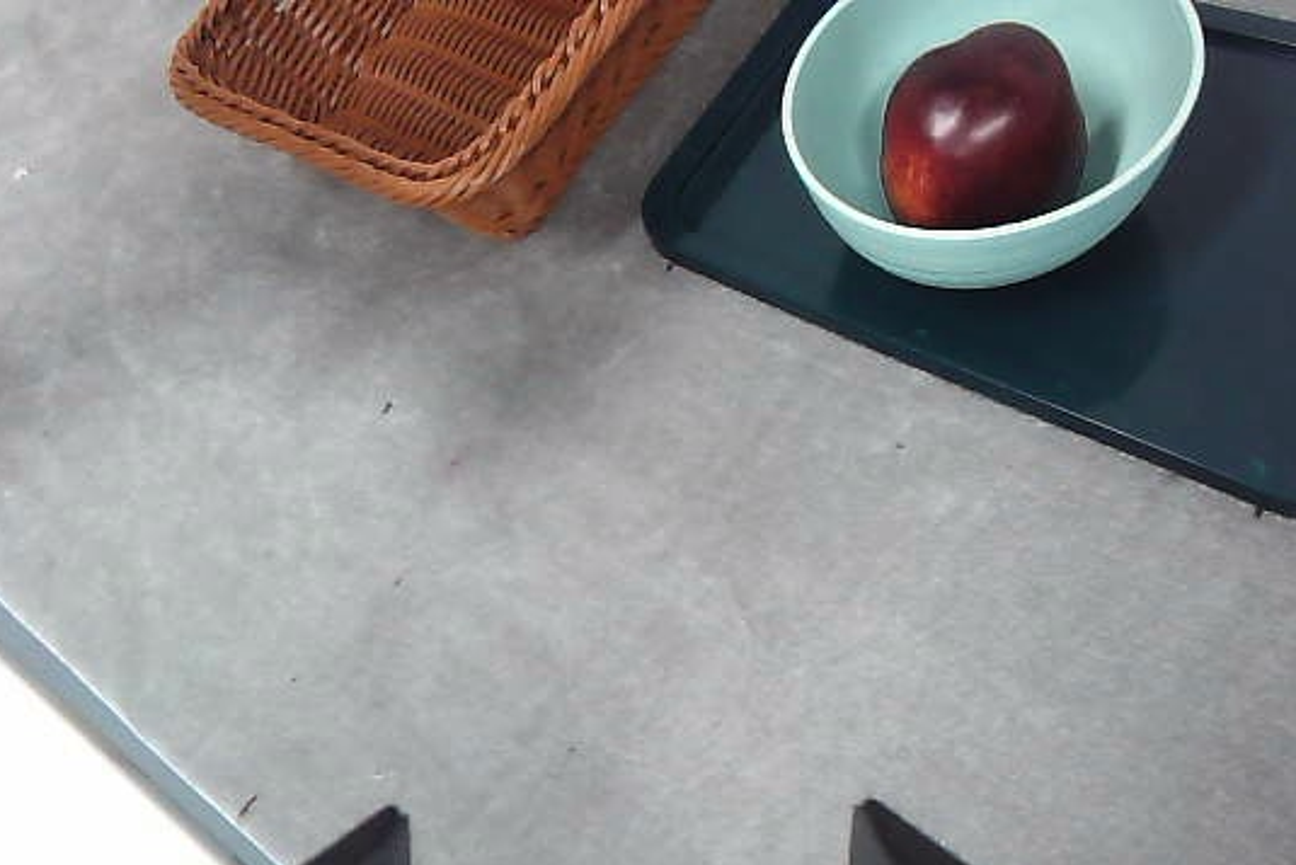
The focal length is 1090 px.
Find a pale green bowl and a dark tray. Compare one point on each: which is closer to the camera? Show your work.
Pale green bowl: at (839, 134), depth ≈ 36.7 cm
Dark tray: at (1260, 318), depth ≈ 33.0 cm
Comparison: 33.0 < 36.7
Closer to the camera: dark tray
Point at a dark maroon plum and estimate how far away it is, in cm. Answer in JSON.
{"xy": [982, 129], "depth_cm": 32.3}
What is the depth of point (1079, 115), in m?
0.333
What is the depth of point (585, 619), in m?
0.363
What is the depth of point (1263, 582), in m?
0.303
